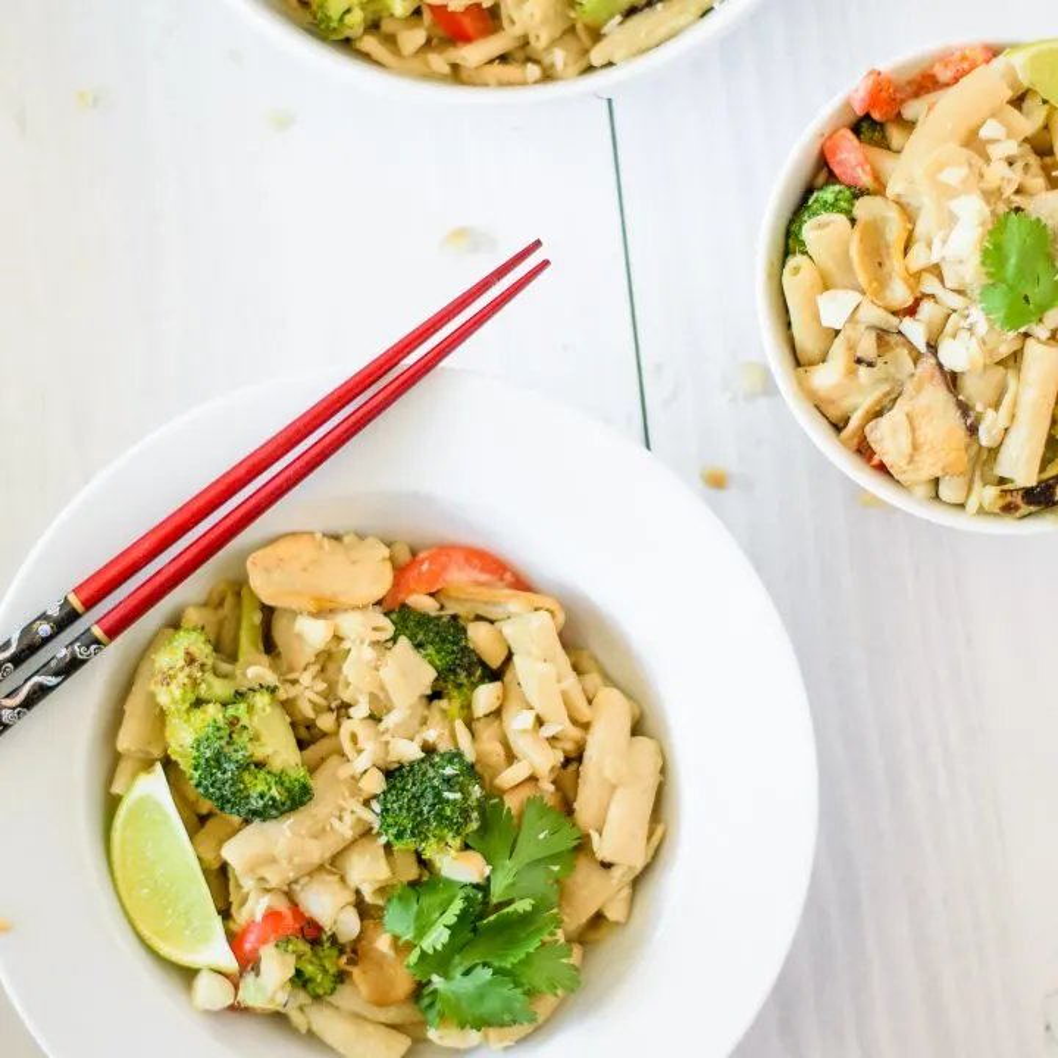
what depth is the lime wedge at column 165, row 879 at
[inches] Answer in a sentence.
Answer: The lime wedge at column 165, row 879 lies at roughly 27.4 inches from the camera.
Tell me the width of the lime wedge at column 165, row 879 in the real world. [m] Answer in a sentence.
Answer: The lime wedge at column 165, row 879 is approximately 0.024 metres in width.
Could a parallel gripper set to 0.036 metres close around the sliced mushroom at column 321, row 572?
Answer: Yep.
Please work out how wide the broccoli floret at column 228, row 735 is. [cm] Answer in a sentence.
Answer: The broccoli floret at column 228, row 735 measures 3.3 centimetres across.
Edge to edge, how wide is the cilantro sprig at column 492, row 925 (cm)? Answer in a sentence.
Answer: The cilantro sprig at column 492, row 925 is approximately 5.5 centimetres in width.
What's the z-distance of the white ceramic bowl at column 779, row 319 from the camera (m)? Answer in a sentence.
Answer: The distance from the camera to the white ceramic bowl at column 779, row 319 is 0.742 metres.
